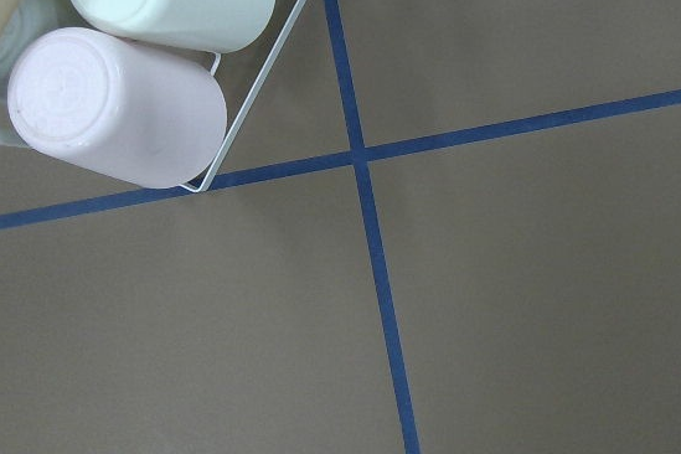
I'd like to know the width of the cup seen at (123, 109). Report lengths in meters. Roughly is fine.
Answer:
~0.06 m
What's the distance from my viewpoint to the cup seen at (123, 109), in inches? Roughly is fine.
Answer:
~9 in
